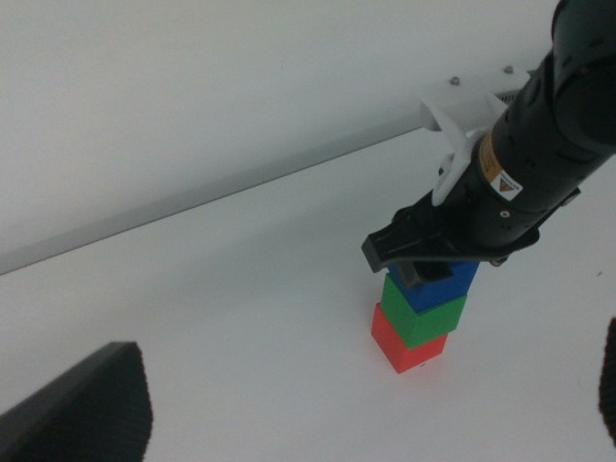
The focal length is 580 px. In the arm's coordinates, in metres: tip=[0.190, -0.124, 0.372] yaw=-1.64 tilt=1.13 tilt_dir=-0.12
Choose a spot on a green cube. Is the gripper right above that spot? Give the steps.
Green cube: at (421, 326)
Where the gripper would land: below the image
Gap right in the image ≈ 0.081 m
Gap up in the image ≈ 0.205 m
Image right, in the arm's axes = (cos(yaw), sin(yaw)) = (cos(-1.64), sin(-1.64)) = (-0.069, -0.998)
Image up, in the arm's axes = (-sin(yaw), cos(yaw)) = (0.998, -0.069)
Move = gap right × image right + gap up × image up = 0.081 × (-0.069, -0.998) + 0.205 × (0.998, -0.069) = (0.199, -0.095) m
New position = tip + move = (0.190, -0.124) + (0.199, -0.095) = (0.389, -0.219) m
Length of the move = √(0.199² + (-0.095)²) = 0.221 m
Lined up (within 0.02 m)? 0.221 ≥ 0.02, so no
